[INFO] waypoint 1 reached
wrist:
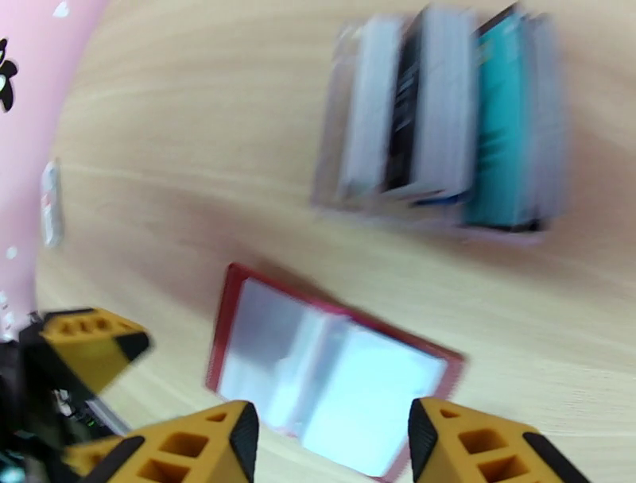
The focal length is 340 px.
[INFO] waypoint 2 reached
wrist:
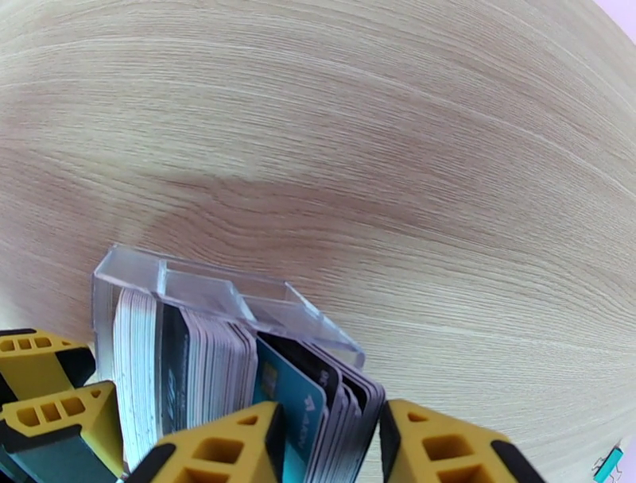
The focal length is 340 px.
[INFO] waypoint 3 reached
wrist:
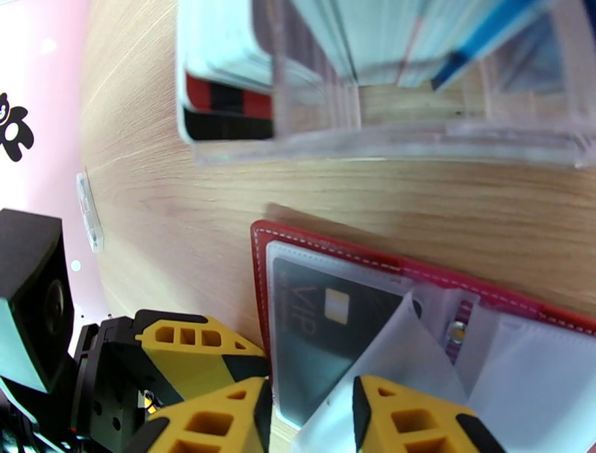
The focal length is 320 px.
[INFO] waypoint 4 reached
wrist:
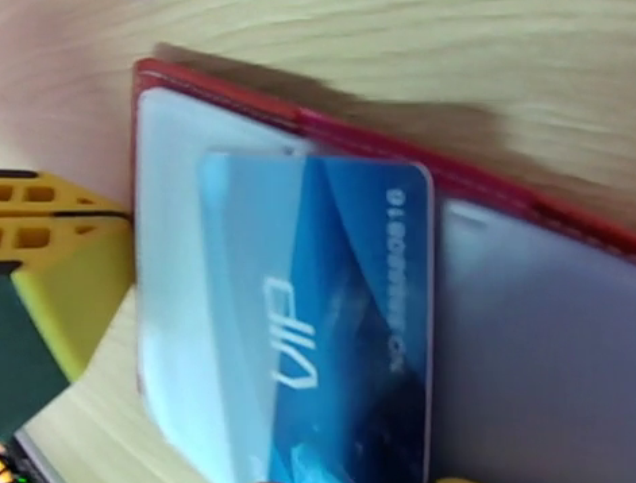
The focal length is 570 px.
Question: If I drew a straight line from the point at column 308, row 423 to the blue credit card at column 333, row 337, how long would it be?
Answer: 2 centimeters

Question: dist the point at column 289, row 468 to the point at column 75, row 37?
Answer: 14 centimeters

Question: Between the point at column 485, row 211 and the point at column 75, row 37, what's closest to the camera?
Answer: the point at column 485, row 211

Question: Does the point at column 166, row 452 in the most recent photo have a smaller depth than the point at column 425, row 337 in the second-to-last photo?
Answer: nope

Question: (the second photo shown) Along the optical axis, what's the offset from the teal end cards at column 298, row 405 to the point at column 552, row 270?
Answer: 9 centimeters

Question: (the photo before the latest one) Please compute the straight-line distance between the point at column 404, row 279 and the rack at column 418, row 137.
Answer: 4 centimeters

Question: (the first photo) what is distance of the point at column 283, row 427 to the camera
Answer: 20 centimeters

